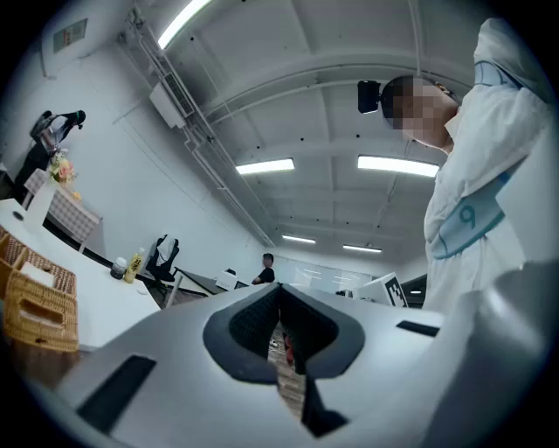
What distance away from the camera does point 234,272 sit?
412.9 centimetres

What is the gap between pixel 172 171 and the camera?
225.0 centimetres

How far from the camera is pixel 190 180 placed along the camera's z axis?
8.769ft

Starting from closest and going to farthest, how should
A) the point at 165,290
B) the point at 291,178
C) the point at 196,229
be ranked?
the point at 165,290, the point at 196,229, the point at 291,178

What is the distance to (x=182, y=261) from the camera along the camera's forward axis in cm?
258.6

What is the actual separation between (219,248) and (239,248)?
2.891 ft

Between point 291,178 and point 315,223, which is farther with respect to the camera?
point 315,223

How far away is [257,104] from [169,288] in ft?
13.736

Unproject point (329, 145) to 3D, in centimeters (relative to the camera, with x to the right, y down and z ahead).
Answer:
(95.3, -144.6, 224.7)

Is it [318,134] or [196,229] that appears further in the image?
[196,229]

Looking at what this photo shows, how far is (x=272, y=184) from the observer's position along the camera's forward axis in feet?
12.551

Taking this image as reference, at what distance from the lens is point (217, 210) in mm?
3461

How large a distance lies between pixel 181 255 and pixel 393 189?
4.424m

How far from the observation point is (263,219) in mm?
5169

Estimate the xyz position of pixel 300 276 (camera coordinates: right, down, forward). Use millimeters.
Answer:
(758, 2118, 4746)

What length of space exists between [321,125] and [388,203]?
188.9 centimetres

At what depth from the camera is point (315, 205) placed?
4044mm

